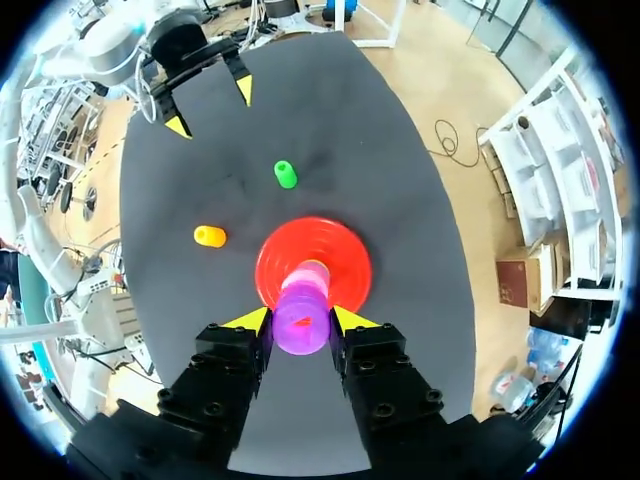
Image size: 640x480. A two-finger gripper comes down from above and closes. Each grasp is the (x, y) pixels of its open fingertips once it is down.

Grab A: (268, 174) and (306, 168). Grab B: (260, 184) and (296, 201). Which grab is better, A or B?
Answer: A

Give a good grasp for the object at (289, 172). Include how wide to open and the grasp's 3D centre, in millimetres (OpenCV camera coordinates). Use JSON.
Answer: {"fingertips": [[273, 184], [300, 168]], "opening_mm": 46, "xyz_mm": [-32, -86, 309]}

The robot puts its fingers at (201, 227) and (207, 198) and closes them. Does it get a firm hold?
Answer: No

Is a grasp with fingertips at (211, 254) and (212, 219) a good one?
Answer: Yes

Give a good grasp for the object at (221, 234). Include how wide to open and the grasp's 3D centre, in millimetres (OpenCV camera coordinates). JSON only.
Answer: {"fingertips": [[211, 252], [214, 221]], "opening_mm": 50, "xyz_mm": [-151, 4, 311]}

